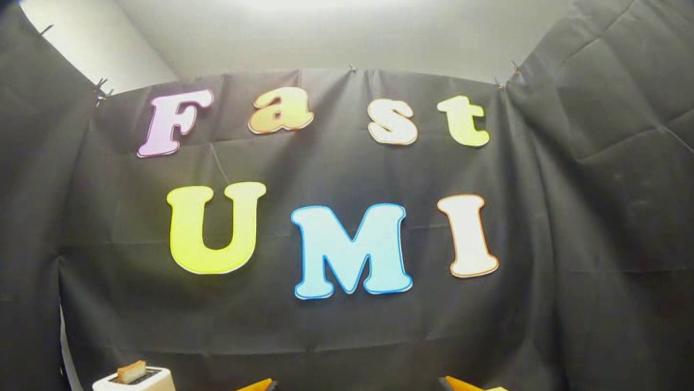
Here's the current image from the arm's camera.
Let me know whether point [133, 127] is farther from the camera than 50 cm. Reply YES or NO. YES
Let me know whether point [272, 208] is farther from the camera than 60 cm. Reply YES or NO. YES
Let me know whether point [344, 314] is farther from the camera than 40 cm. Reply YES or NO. YES
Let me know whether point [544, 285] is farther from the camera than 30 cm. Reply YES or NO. YES
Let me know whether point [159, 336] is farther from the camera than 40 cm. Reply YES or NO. YES
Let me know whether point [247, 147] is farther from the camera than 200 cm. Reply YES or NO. NO
